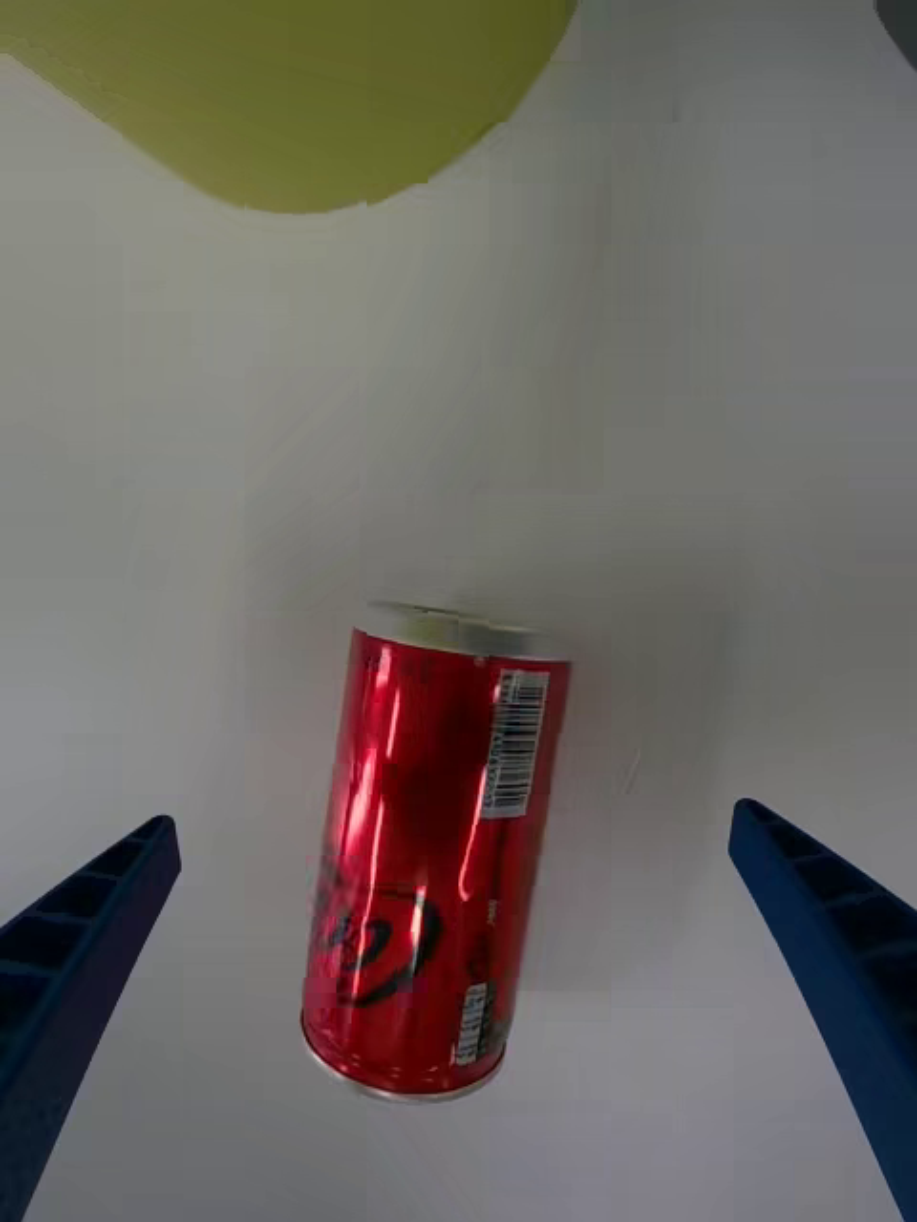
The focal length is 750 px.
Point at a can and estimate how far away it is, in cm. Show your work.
Pixel: (438, 850)
Edges: (398, 1096), (466, 616)
Size in the image = √((466 - 398)² + (1096 - 616)²) = 485 px
Real size ≈ 10.5 cm
Depth = focal length · real size / size in the image = 750 · 10.5 / 485 = 16.2 cm
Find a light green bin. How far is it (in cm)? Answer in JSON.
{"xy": [285, 98], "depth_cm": 19.3}
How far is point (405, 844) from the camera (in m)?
0.159
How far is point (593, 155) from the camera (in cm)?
19.7
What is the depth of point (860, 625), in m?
0.185
